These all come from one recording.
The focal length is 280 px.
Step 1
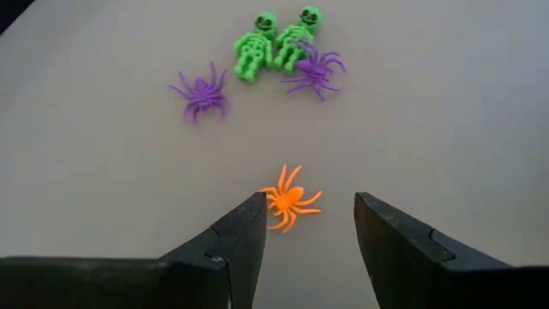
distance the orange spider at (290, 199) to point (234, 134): 4.6 cm.
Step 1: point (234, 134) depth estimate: 15.1 cm.
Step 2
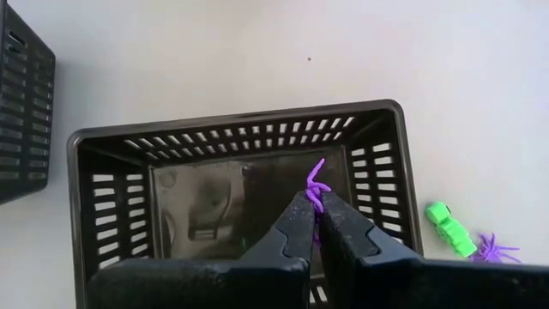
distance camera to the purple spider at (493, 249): 19.5 cm.
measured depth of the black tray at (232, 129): 13.9 cm.
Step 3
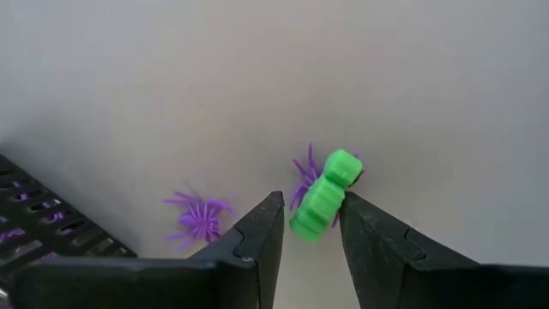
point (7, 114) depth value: 12.2 cm.
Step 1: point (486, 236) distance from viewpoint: 14.5 cm.
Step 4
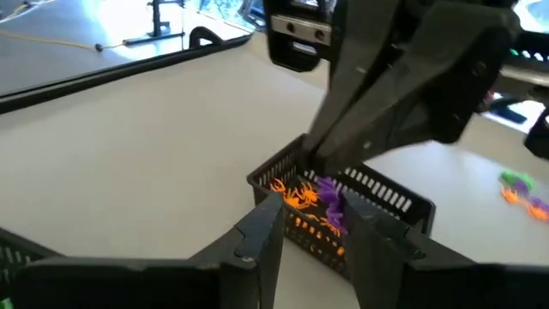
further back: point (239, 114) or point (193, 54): Point (193, 54).
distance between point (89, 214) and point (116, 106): 18.1 cm.
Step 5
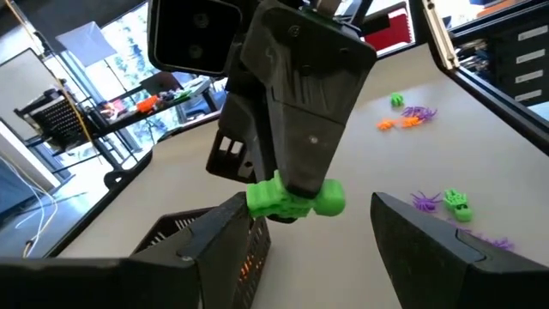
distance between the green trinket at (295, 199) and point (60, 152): 305.3 cm.
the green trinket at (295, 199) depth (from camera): 9.6 cm.
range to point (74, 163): 372.2 cm.
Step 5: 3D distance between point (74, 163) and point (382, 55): 428.9 cm.
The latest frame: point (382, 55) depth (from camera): 66.0 cm.
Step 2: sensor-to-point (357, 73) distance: 19.7 cm.
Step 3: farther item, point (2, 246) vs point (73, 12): Point (73, 12).
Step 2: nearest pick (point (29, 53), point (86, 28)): Point (29, 53).
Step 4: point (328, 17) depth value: 15.6 cm.
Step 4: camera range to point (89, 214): 24.1 cm.
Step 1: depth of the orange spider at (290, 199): 14.7 cm.
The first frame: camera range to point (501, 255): 14.4 cm.
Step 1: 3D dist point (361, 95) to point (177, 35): 10.8 cm.
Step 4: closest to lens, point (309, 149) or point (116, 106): Point (309, 149).
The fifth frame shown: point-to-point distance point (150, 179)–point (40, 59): 381.0 cm.
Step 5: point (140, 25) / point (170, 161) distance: 334.0 cm.
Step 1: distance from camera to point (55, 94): 15.3 cm.
